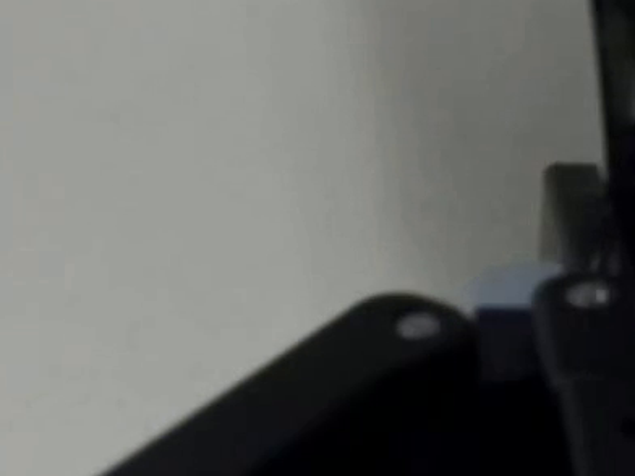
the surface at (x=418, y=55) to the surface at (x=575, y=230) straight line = 112 millimetres
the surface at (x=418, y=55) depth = 251 millimetres
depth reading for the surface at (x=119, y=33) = 238 millimetres
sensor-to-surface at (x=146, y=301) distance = 233 millimetres
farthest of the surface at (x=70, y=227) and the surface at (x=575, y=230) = The surface at (x=70, y=227)
